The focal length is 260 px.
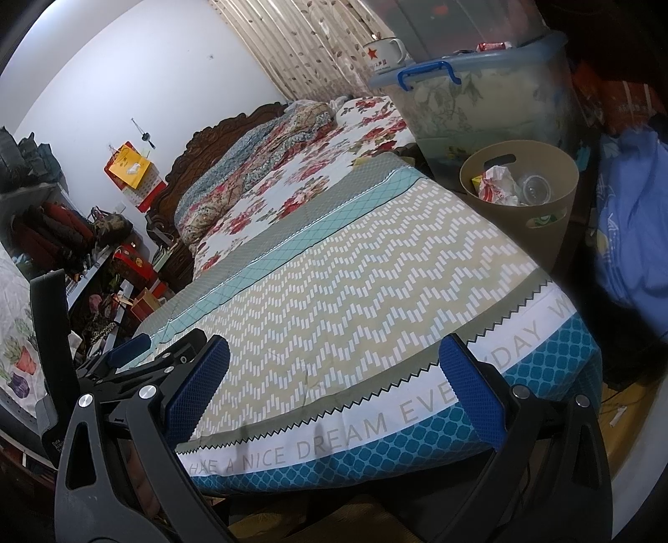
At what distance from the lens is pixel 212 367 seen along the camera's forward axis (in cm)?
9.1

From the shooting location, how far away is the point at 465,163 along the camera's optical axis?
39.1cm

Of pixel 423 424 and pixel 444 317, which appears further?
pixel 444 317

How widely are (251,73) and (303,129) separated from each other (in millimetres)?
1300

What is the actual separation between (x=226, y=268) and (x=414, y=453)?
59.1 centimetres

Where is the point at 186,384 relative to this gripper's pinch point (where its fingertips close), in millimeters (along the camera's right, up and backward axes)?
(-52, -3, 58)

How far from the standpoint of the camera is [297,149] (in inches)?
58.85

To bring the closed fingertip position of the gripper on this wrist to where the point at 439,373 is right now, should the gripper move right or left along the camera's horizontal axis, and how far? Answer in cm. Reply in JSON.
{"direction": "right", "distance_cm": 9.0}

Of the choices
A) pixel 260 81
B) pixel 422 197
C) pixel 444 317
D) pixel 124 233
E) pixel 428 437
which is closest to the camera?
pixel 428 437

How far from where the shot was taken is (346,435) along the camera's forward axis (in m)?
0.199

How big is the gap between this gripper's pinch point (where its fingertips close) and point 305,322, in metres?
0.205

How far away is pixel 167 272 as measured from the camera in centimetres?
181.7

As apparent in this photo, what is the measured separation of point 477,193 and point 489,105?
194 mm

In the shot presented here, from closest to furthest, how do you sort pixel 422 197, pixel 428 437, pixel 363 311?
pixel 428 437
pixel 363 311
pixel 422 197

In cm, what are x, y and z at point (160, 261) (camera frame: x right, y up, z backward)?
(-143.2, 6.5, -178.8)

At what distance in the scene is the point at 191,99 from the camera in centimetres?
178.1

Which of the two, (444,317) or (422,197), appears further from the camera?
(422,197)

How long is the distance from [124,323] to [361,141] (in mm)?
1833

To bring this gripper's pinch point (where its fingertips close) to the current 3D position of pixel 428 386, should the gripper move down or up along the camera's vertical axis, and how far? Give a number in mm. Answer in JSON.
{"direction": "down", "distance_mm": 64}

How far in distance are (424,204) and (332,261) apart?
16.8 cm

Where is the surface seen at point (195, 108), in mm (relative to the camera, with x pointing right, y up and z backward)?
(-1318, 1527, -1844)

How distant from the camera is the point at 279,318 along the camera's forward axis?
360 millimetres

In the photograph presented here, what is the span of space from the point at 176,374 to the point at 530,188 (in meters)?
0.387

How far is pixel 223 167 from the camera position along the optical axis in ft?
6.109

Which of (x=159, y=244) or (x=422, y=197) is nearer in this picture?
(x=422, y=197)

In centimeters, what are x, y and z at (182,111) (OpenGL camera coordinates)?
(-143.5, 149.2, -179.4)

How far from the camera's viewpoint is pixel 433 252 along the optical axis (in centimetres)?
29.5
